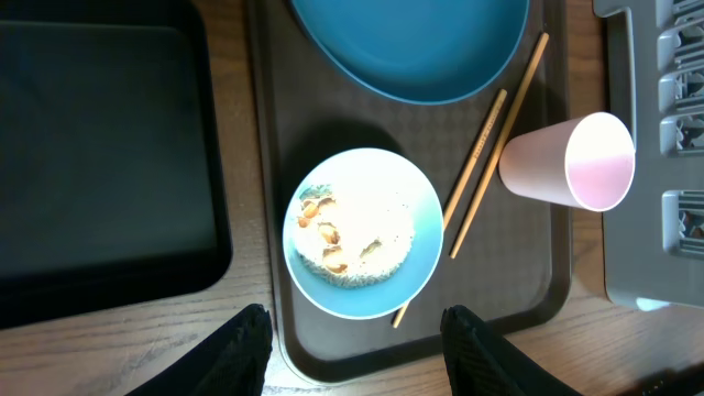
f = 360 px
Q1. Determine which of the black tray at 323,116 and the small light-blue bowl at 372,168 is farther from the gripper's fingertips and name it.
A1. The black tray

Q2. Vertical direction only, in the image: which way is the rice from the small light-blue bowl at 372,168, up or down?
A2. Down

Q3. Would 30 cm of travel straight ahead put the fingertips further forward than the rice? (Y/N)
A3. Y

